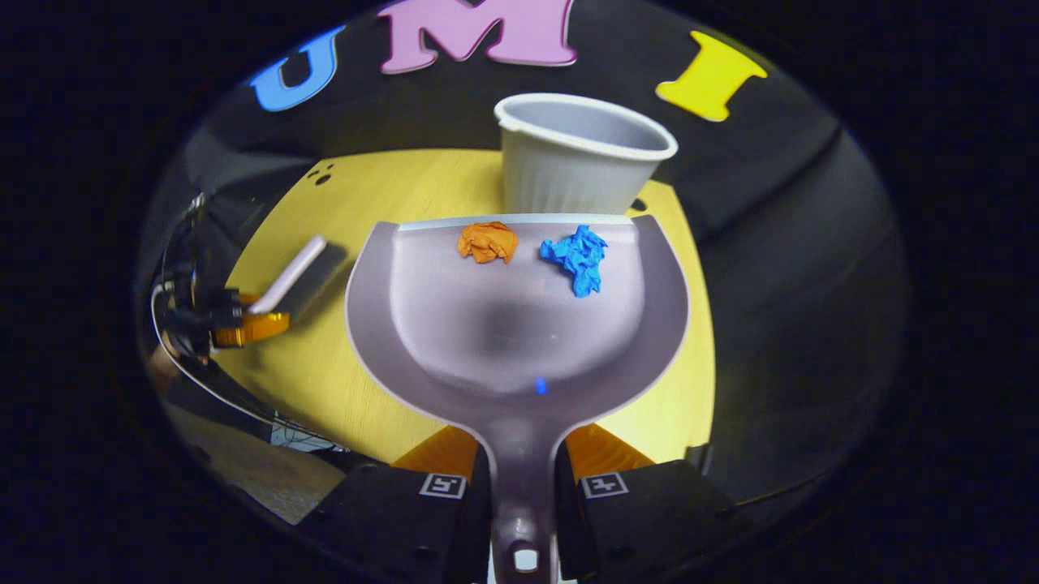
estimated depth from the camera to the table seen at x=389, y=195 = 474 millimeters
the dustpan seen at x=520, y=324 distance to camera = 173 millimeters
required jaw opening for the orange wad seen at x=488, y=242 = 45 millimeters
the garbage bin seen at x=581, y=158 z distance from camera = 198 millimeters
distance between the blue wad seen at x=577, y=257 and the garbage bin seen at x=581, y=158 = 114 millimeters
